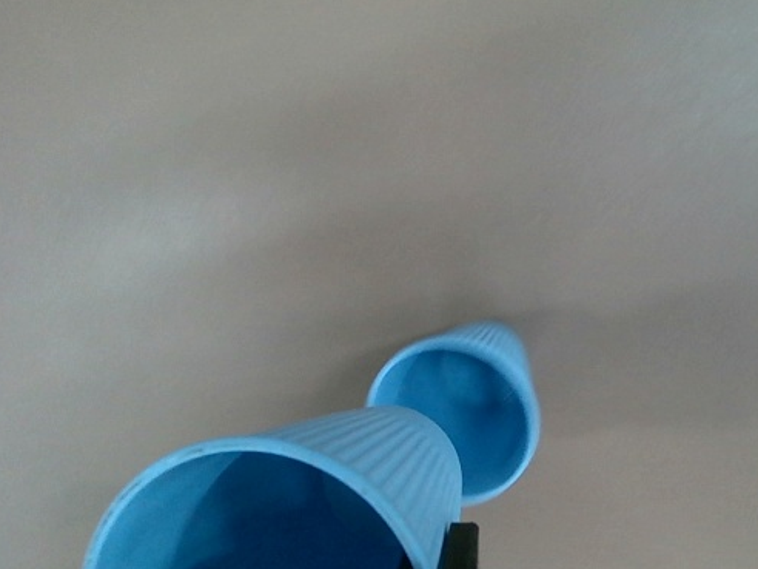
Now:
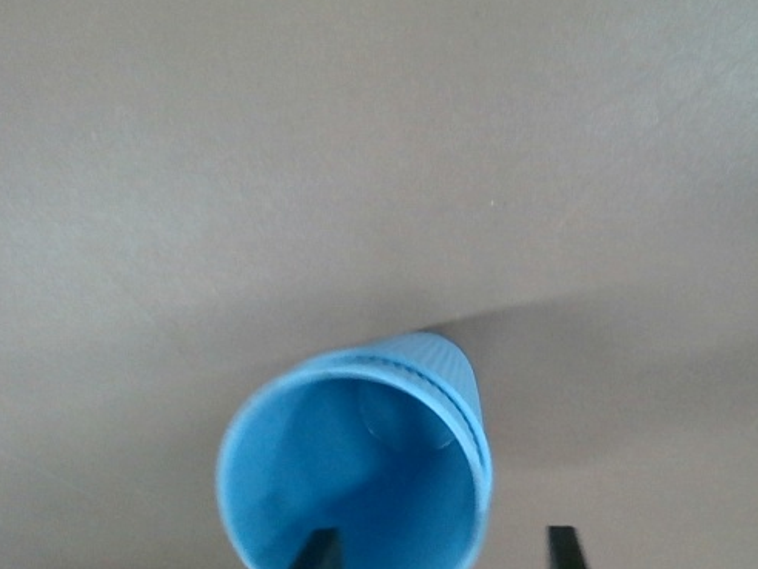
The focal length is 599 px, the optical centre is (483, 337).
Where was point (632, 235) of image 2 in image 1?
[650, 240]
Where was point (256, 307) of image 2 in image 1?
[357, 302]
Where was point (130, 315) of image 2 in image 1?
[262, 309]
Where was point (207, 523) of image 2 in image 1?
hidden
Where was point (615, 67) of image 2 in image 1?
[633, 108]
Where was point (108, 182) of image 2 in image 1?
[248, 209]
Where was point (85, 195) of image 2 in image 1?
[232, 219]
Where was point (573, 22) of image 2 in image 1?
[600, 76]
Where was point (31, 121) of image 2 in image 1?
[195, 166]
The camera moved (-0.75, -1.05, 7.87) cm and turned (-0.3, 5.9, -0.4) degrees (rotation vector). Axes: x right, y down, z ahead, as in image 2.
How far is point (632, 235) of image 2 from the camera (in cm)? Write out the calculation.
Match in image 1: (650, 240)
Lens distortion: small
With the camera's turn undone = (650, 240) rotated by (0.3, -5.9, 0.4) degrees = (586, 240)
Parallax in x = 586 - 632 = -46 px
Pixels from centre = 586 - 483 = 103 px
Depth = (focal length * move right - pixels from centre * move ahead) / parallax = (599 * (-0.75) - 103 * 7.87) / (-46) = (-449.25 - 810.61) / (-46) = -1259.86 / (-46) = 27.4 cm
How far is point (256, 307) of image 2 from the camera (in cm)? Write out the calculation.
Match in image 1: (357, 302)
Lens distortion: small
With the camera's turn undone = (357, 302) rotated by (0.3, -5.9, 0.4) degrees = (291, 297)
Parallax in x = 291 - 256 = 35 px
Pixels from centre = 291 - 483 = -192 px
Depth = (focal length * move right - pixels from centre * move ahead) / parallax = (599 * (-0.75) - (-192) * 7.87) / 35 = (-449.25 - (-1511.04)) / 35 = 1061.79 / 35 = 30.3 cm
